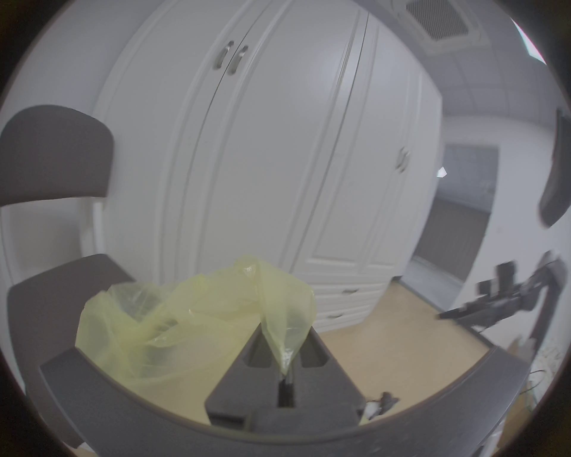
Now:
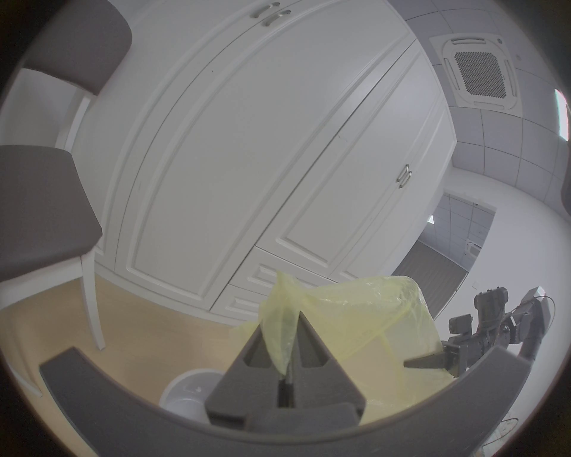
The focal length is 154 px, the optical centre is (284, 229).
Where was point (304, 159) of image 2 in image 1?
[312, 187]
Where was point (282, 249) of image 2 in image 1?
[314, 265]
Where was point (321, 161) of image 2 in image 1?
[326, 182]
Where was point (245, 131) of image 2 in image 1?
[255, 184]
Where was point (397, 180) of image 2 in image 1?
[398, 166]
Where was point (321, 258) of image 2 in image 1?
[349, 260]
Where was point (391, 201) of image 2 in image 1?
[397, 188]
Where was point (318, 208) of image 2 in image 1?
[335, 221]
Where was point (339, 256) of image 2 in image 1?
[364, 252]
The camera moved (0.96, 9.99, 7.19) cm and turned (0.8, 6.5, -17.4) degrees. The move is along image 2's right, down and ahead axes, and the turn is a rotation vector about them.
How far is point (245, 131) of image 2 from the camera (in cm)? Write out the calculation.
Match in image 1: (255, 184)
Lens distortion: too large to triangulate
Estimated depth ≈ 34.8 cm
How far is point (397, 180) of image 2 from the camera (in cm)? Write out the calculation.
Match in image 1: (398, 166)
Lens distortion: too large to triangulate
Estimated depth ≈ 58.2 cm
